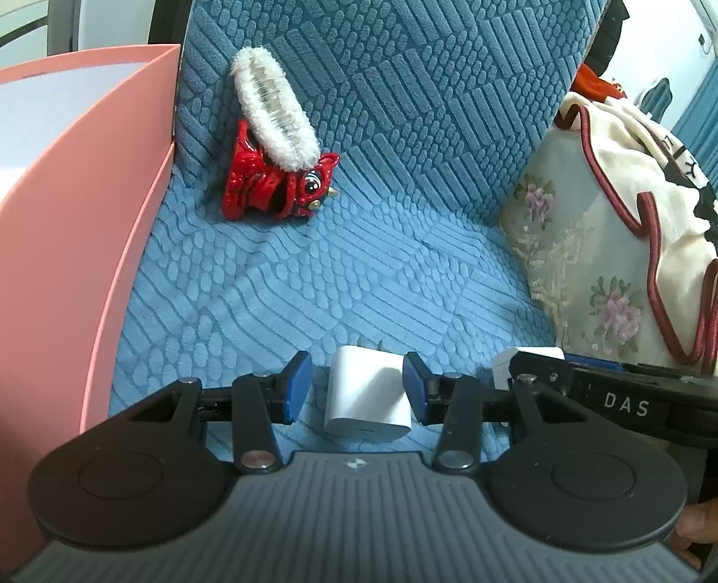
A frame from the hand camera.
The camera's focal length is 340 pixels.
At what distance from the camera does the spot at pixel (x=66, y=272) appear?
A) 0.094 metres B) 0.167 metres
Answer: A) 0.094 metres
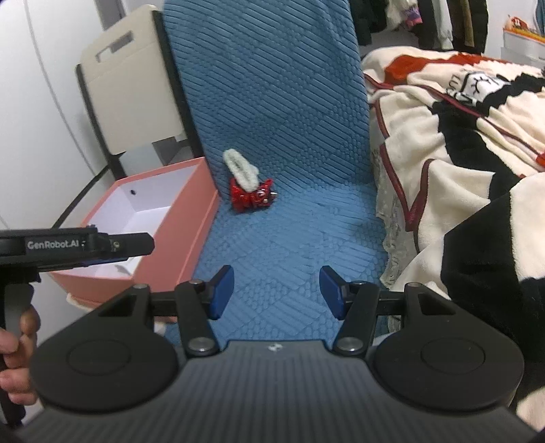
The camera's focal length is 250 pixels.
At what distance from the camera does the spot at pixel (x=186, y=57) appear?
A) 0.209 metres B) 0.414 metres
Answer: B) 0.414 metres
